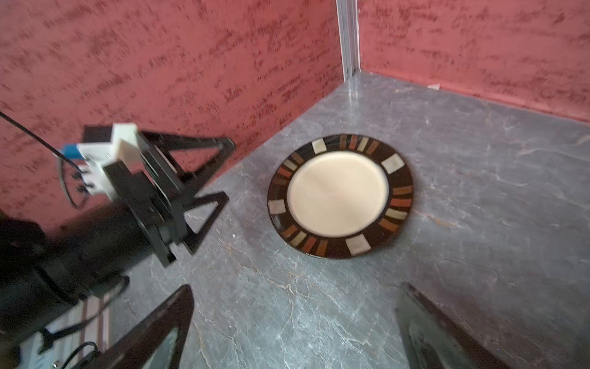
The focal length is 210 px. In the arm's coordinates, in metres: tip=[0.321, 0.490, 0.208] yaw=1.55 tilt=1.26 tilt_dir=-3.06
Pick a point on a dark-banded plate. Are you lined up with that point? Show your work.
Dark-banded plate: pixel (330, 242)
Going straight down, the gripper lands at: (342, 353)
Error right in the image ~ 0.008 m, after correcting for the viewing angle (in raw pixels, the point is left of the landing spot)
Error up in the image ~ 0.109 m
Image right, in the arm's axes = (cos(yaw), sin(yaw)) = (cos(1.55), sin(1.55)) = (0.021, 1.000)
Image up, in the arm's axes = (-sin(yaw), cos(yaw)) = (-1.000, 0.021)
Move = error right * image right + error up * image up = 0.008 * (0.021, 1.000) + 0.109 * (-1.000, 0.021) = (-0.109, 0.010) m
New position = tip + move = (0.321, 0.490) + (-0.109, 0.010) = (0.212, 0.500) m
Distance to move = sqrt((-0.109)**2 + 0.010**2) = 0.109 m
Lined up (within 0.02 m)? 0.109 >= 0.02, so no
